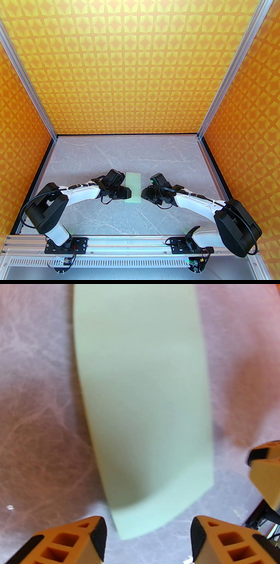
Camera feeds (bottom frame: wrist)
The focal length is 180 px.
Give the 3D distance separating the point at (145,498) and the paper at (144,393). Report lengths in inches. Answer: They're about 2.8 inches apart.
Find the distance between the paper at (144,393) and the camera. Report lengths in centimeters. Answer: Around 10.6 centimeters.
